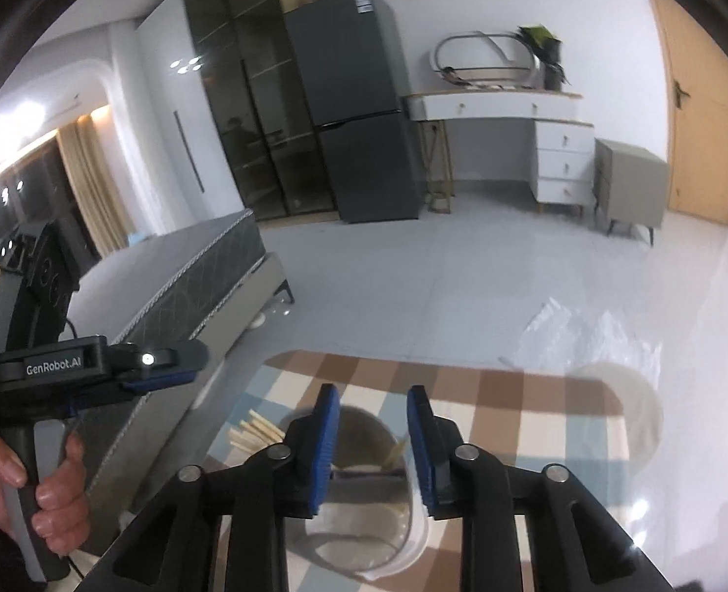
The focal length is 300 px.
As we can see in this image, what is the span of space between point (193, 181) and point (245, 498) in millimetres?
2708

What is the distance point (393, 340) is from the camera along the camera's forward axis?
0.988m

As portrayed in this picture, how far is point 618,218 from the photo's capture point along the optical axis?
3.613 feet

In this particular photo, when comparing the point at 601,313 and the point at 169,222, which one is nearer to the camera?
the point at 601,313

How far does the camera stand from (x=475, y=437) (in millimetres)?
323

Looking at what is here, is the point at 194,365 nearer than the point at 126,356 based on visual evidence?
No

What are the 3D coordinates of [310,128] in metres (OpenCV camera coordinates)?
(-0.328, -1.016, 1.616)

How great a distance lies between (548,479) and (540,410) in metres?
0.331

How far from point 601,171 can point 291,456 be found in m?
1.807

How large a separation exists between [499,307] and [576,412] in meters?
0.732

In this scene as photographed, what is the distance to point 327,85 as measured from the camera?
4.319ft

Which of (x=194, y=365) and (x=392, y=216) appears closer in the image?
(x=194, y=365)

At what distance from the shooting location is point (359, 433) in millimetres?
201

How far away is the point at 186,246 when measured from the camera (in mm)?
960

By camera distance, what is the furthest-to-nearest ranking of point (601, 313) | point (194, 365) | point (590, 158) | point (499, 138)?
point (499, 138), point (590, 158), point (601, 313), point (194, 365)

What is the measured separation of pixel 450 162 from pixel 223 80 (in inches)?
66.84

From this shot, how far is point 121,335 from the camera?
23.25 inches

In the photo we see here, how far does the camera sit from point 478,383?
1.262 feet

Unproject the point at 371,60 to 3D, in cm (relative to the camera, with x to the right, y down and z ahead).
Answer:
(2.7, -118.0, 117.8)

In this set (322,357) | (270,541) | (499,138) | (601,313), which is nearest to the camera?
(270,541)

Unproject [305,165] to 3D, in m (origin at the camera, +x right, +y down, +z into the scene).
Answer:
(-0.380, -0.840, 1.794)

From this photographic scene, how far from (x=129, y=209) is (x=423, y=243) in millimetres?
3886

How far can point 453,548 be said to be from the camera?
0.221m
